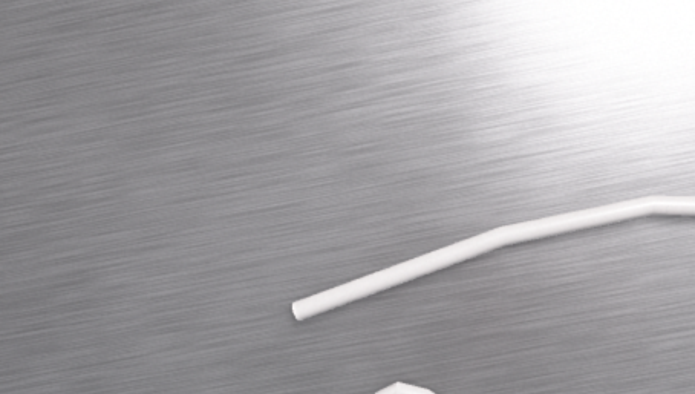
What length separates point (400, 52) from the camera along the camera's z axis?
0.756ft

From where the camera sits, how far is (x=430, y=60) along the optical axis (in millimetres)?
229

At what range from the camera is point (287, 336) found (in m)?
0.235

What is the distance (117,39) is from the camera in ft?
0.810

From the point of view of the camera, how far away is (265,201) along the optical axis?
0.237m

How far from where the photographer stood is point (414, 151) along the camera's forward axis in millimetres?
229

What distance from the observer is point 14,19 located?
0.253 meters

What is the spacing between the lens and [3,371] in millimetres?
252

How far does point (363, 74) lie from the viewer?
0.762 ft

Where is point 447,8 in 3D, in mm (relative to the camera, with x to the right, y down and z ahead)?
(30, -57, 228)
